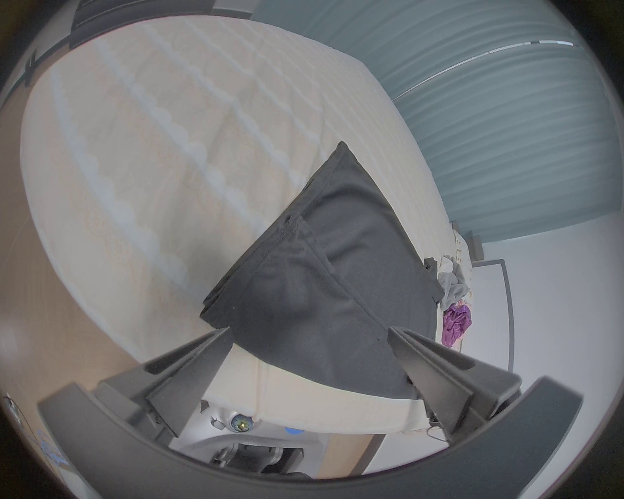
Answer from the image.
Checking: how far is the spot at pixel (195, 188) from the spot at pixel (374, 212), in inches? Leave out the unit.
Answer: 10.5
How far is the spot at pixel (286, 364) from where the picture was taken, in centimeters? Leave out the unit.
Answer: 14.0
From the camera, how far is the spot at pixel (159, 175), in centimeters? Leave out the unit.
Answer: 9.6
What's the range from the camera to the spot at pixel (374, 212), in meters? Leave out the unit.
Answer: 0.286
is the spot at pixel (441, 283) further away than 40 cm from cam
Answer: Yes
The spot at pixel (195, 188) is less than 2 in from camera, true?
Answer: No
